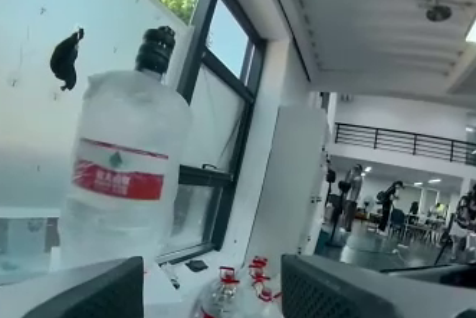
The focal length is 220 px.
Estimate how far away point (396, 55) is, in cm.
194.5
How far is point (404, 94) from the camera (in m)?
2.26
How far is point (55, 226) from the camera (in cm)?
83.8
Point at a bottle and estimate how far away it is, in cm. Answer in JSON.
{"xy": [133, 125], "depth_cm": 40.5}
